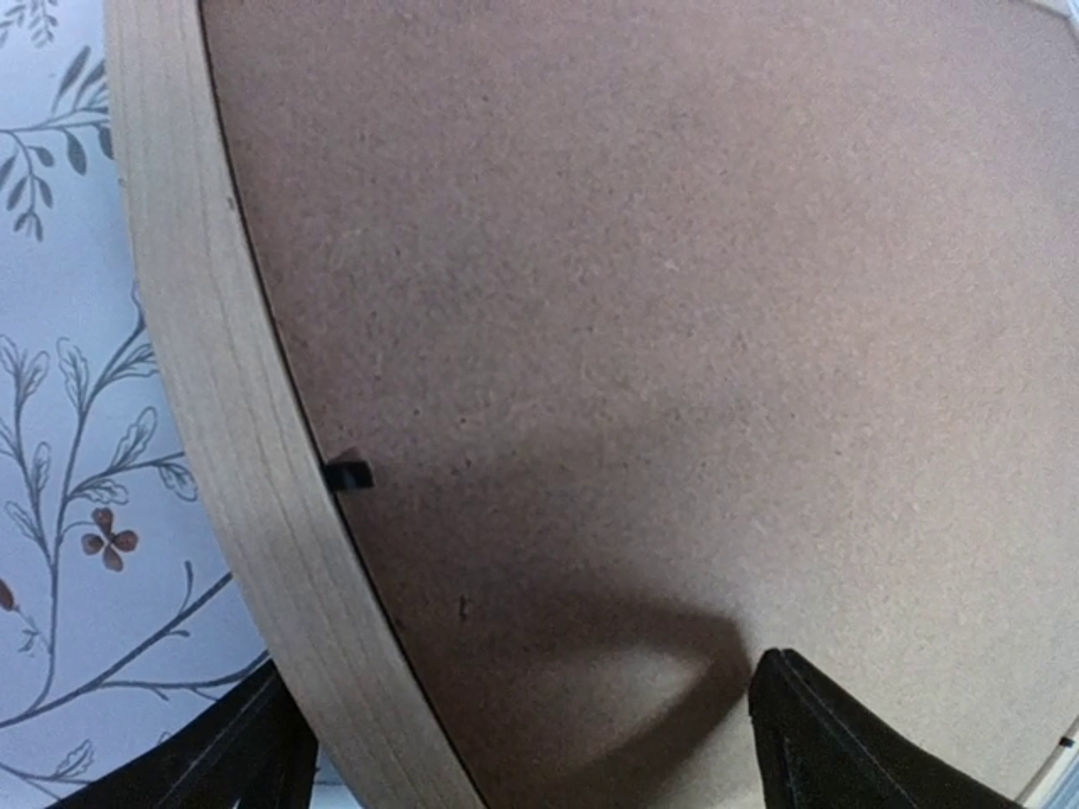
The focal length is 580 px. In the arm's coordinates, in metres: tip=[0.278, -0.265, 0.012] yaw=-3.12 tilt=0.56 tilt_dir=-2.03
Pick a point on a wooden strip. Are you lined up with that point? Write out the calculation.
Wooden strip: at (287, 543)
Where the gripper would land: (536, 687)
Gap right in the image ≈ -0.038 m
Gap up in the image ≈ 0.032 m
Image right, in the arm's axes = (cos(yaw), sin(yaw)) = (cos(-3.12), sin(-3.12)) = (-1.000, -0.022)
Image up, in the arm's axes = (-sin(yaw), cos(yaw)) = (0.022, -1.000)
Move = gap right · image right + gap up · image up = -0.038 · (-1.000, -0.022) + 0.032 · (0.022, -1.000) = (0.039, -0.031) m
Target = tip + move = (0.278, -0.265) + (0.039, -0.031) = (0.317, -0.296) m
Distance to move = √(0.039² + (-0.031)²) = 0.050 m
Lined up (within 0.02 m)? 0.050 ≥ 0.02, so no
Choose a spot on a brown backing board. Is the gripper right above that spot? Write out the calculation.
Brown backing board: at (676, 299)
Where the gripper would land: (536, 687)
Gap right in the image ≈ 0.027 m
Gap up in the image ≈ 0.069 m
Image right, in the arm's axes = (cos(yaw), sin(yaw)) = (cos(-3.12), sin(-3.12)) = (-1.000, -0.022)
Image up, in the arm's axes = (-sin(yaw), cos(yaw)) = (0.022, -1.000)
Move = gap right · image right + gap up · image up = 0.027 · (-1.000, -0.022) + 0.069 · (0.022, -1.000) = (-0.025, -0.070) m
Target = tip + move = (0.278, -0.265) + (-0.025, -0.070) = (0.253, -0.335) m
Distance to move = √((-0.025)² + (-0.070)²) = 0.074 m
Lined up (within 0.02 m)? 0.074 ≥ 0.02, so no
